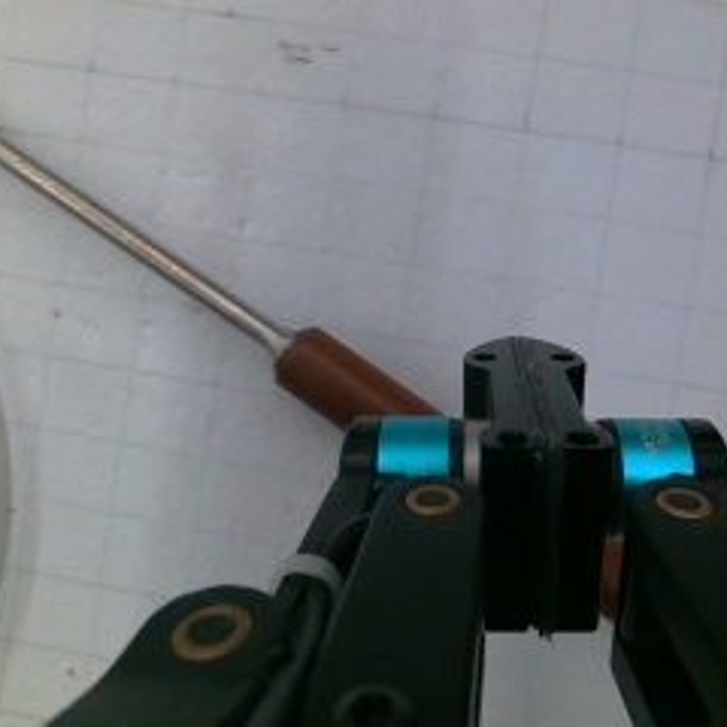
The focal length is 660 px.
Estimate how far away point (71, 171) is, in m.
0.18
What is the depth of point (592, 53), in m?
0.17
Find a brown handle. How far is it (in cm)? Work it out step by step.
Pixel: (340, 386)
Endpoints: (331, 422), (371, 365)
Size in the image = √((371 - 331)² + (422 - 365)²) = 70 px
Real size ≈ 1.6 cm
Depth = focal length · real size / size in the image = 660 · 1.6 / 70 = 15.1 cm
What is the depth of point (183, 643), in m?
0.05
